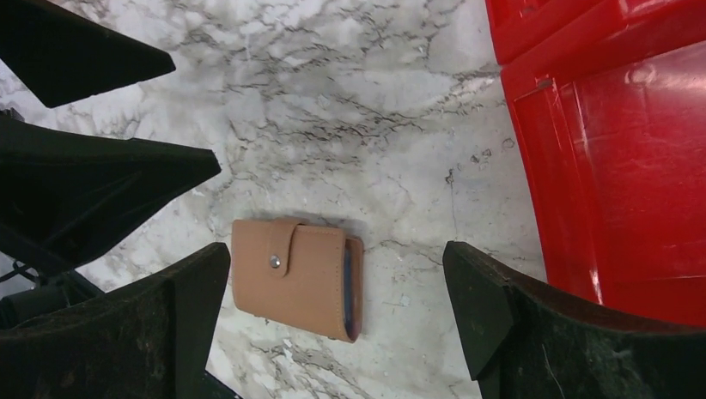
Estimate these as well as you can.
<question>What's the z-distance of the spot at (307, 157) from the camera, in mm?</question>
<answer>264 millimetres</answer>
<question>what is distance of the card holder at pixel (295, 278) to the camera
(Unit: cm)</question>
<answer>25.5 centimetres</answer>
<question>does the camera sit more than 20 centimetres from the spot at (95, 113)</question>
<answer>yes</answer>
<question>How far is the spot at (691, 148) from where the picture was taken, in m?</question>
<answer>0.155 metres</answer>
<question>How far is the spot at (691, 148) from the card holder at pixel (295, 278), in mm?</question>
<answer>222 millimetres</answer>
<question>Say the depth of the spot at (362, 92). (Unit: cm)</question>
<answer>23.4 centimetres</answer>
